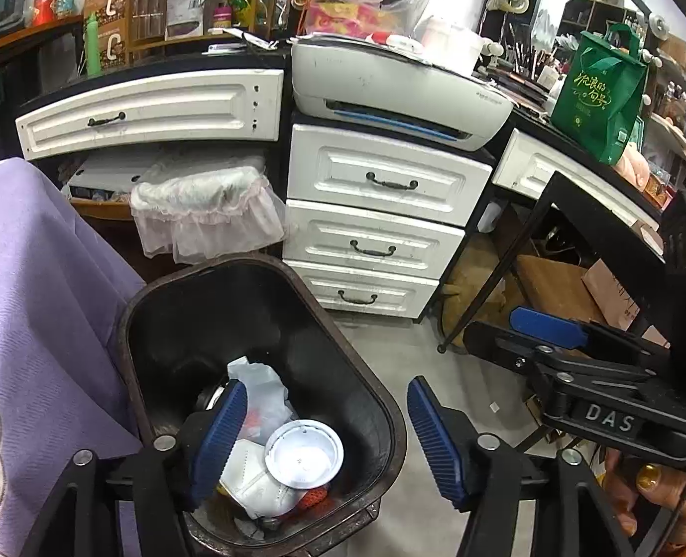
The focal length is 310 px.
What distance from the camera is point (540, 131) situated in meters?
0.506

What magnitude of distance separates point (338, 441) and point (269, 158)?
55.4cm

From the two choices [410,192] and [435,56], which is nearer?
[435,56]

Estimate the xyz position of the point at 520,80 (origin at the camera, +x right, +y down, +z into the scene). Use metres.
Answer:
(0.471, -0.530, 0.576)

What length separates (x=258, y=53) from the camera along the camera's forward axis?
1.458ft

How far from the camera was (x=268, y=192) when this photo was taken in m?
0.616

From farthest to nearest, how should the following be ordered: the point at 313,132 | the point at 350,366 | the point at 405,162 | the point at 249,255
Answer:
the point at 405,162 → the point at 313,132 → the point at 249,255 → the point at 350,366

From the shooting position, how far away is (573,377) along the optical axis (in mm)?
82

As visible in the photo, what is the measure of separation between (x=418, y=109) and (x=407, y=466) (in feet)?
2.672

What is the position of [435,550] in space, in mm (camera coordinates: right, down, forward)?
(250, 678, 517)

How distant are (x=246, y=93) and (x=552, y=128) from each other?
0.653 m

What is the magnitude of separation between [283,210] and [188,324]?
0.370 meters

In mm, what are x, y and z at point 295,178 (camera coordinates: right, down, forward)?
(-96, -210, 612)

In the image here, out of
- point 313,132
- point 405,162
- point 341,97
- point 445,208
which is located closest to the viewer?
point 341,97

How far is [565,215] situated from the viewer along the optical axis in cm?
46.7

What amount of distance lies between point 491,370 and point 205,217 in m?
0.985

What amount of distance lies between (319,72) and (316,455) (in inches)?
22.54

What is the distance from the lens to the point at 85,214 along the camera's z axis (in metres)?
0.640

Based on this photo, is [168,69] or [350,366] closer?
[350,366]

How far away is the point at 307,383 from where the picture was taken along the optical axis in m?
0.387

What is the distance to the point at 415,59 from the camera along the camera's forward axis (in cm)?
39.3

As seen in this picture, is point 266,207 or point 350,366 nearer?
point 350,366

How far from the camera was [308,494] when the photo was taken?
0.318 meters
